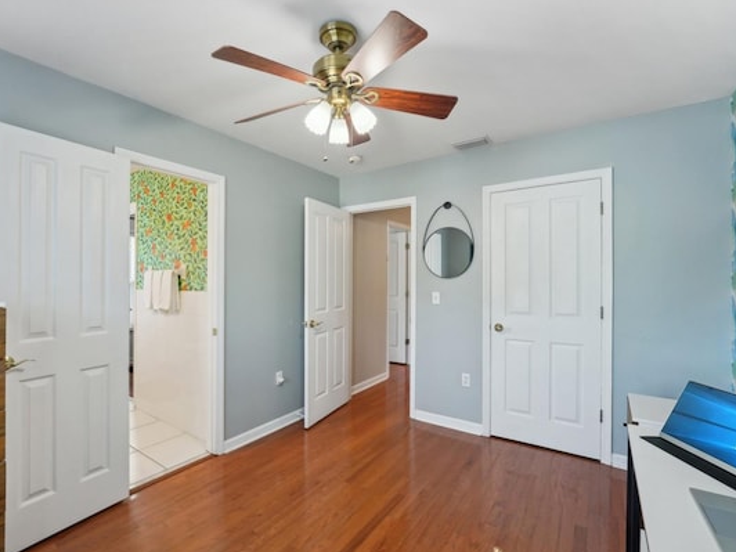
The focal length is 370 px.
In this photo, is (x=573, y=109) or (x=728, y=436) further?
(x=573, y=109)

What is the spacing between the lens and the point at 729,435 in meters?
1.21

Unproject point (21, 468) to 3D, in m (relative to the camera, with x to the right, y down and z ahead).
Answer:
(-1.65, 0.91, 1.71)

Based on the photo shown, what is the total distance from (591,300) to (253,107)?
265 cm

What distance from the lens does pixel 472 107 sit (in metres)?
2.37

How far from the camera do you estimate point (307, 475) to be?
2.41 meters

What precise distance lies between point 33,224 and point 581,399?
349cm

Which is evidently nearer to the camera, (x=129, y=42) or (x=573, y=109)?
(x=129, y=42)

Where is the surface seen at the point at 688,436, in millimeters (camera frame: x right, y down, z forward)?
(1130, 568, 1312)

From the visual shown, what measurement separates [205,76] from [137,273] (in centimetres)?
248

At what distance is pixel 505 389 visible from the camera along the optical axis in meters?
2.98

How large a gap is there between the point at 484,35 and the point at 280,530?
8.52 ft

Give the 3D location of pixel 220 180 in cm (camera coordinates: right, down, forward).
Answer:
(-111, -71, 274)

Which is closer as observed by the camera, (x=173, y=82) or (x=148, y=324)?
(x=173, y=82)

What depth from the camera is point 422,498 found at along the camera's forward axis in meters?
2.17

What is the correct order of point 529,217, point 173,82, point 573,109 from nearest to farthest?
point 173,82, point 573,109, point 529,217

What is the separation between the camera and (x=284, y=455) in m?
2.69

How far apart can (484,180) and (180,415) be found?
3237mm

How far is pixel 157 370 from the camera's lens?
335cm

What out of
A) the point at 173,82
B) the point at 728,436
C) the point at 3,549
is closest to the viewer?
the point at 728,436

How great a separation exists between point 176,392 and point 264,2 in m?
2.95

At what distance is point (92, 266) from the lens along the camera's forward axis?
1.97 m

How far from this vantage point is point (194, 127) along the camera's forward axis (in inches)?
102
